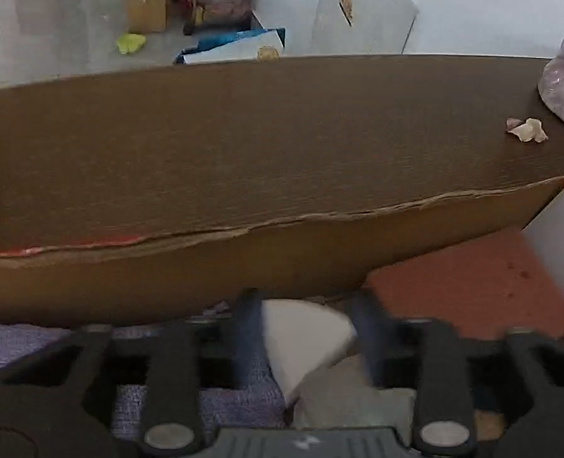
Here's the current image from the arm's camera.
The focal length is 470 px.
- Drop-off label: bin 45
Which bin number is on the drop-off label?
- The drop-off label says bin 45.
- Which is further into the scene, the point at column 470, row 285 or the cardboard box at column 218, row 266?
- The point at column 470, row 285.
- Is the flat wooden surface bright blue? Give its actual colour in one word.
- Brown
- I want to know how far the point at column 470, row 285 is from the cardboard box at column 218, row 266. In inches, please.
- 4.6 inches.
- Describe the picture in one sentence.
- A black gripper hovers over an open cardboard container holding a purple-blue cloth, a whitish item and a reddish block, beside a dark brown wooden surface.
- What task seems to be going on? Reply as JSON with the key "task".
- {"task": "picking an item from or placing one into a container"}
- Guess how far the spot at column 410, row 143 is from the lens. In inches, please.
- 12.9 inches.
